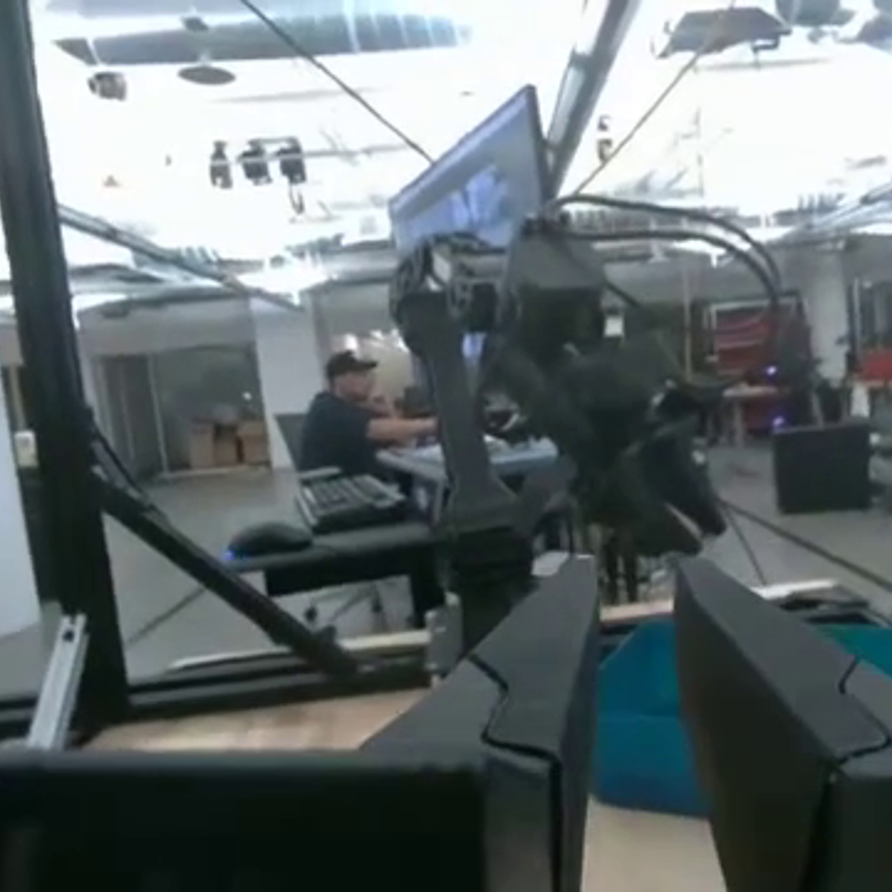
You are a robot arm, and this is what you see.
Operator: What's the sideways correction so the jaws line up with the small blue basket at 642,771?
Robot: Right 0.040 meters.
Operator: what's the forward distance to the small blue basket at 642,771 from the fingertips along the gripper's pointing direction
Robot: About 0.309 meters.
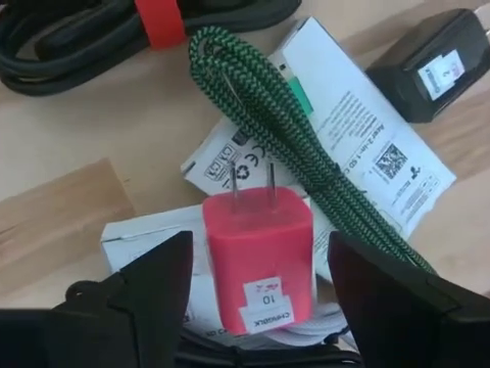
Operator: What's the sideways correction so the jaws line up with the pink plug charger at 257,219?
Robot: Left 0.002 meters.
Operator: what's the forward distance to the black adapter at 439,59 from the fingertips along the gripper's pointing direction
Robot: About 0.048 meters.
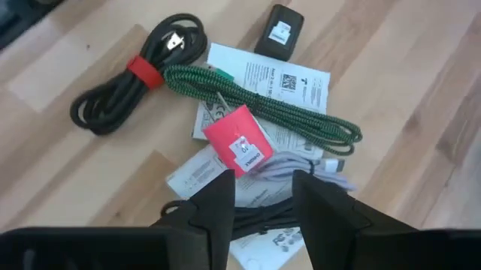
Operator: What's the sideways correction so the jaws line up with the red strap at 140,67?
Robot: Left 0.087 meters.
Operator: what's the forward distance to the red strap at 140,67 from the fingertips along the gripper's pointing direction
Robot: About 0.095 meters.
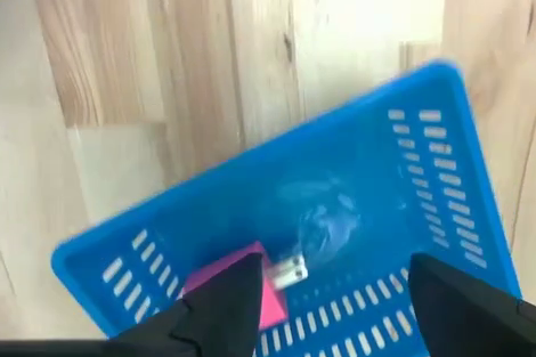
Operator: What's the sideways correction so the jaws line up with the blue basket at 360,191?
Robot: Right 0.019 meters.
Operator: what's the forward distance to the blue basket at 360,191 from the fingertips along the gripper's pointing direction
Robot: About 0.084 meters.
